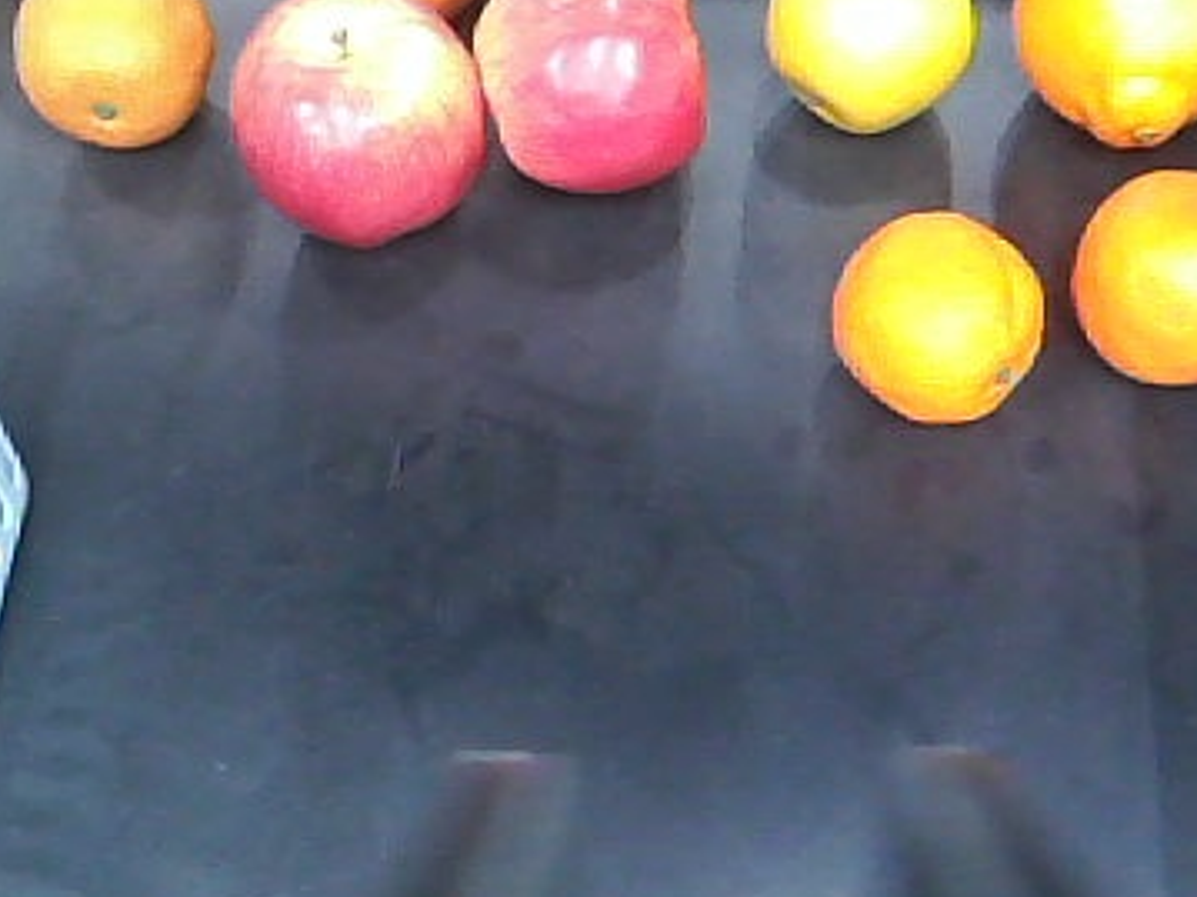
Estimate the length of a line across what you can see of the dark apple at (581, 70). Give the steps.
Real span: about 8.2 cm
Opposite edges: (485, 95), (698, 41)
Span in the image = sqrt((698 - 485)^2 + (95 - 41)^2) = 220 px
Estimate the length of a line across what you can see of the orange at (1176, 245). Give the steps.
Real span: about 7.3 cm
Opposite edges: (1176, 171), (1176, 381)
Span in the image = 381 - 171 = 210 px
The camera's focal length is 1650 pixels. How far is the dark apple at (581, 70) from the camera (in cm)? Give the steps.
Depth = focal length * real span / span in the image = 1650 * 8.2 / 220 = 61.5 cm
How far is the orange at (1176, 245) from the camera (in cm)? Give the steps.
Depth = focal length * real span / span in the image = 1650 * 7.3 / 210 = 57.4 cm
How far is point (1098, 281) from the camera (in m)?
0.584
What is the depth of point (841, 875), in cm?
44.1
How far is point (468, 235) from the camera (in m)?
0.656
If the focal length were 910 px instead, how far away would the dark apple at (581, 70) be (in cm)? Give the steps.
Depth = focal length * real span / span in the image = 910 * 8.2 / 220 = 33.9 cm
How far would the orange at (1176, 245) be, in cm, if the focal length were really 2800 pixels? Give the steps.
Depth = focal length * real span / span in the image = 2800 * 7.3 / 210 = 97.3 cm
